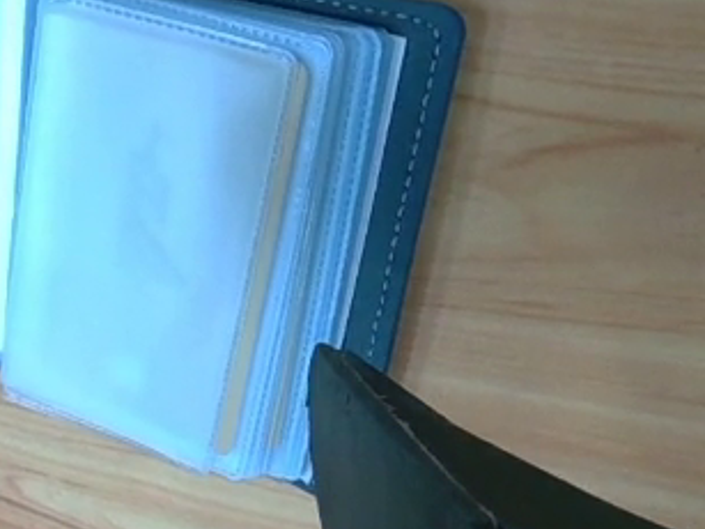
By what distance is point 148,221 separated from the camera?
19.4 centimetres

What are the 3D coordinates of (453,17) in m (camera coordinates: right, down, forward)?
(0.016, -0.042, 0.174)

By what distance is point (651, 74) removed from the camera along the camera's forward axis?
17.4 cm

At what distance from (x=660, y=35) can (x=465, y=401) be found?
0.075m

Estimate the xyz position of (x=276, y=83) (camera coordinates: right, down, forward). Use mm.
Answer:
(-14, -32, 177)

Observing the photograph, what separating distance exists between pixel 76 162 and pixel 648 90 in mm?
104

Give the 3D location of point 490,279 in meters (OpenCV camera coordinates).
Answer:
(0.024, 0.003, 0.193)

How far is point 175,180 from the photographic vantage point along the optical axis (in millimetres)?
189

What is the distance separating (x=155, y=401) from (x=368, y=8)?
0.092m

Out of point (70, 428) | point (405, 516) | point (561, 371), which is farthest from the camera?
point (70, 428)

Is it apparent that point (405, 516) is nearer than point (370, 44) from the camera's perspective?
Yes

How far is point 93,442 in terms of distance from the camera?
9.34 inches

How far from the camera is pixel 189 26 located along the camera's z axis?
0.178 m

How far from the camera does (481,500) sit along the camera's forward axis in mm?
91

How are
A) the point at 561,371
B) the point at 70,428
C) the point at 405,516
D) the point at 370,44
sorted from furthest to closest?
the point at 70,428
the point at 561,371
the point at 370,44
the point at 405,516

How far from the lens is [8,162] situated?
20.3cm

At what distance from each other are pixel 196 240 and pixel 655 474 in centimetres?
9.4

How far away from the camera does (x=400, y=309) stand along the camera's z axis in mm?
192

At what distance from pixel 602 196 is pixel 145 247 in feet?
0.276

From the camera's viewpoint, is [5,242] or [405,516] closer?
[405,516]

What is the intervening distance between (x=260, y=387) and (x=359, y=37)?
0.071 meters

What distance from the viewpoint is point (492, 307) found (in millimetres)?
195

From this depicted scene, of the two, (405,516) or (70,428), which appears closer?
(405,516)
